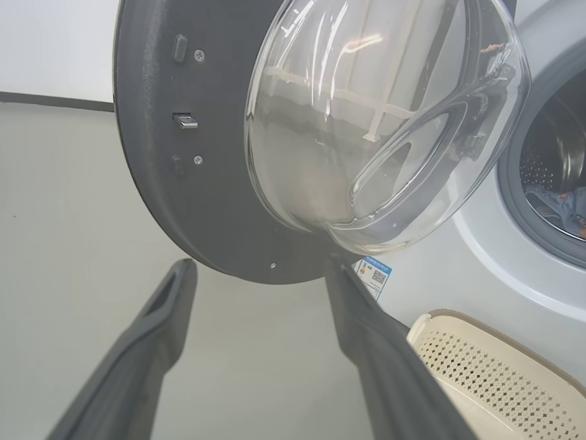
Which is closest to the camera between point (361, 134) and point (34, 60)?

Looks like point (361, 134).

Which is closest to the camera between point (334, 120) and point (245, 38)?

Looks like point (245, 38).

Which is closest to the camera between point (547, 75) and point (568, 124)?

Looks like point (547, 75).

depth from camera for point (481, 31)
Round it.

That's 10 inches.

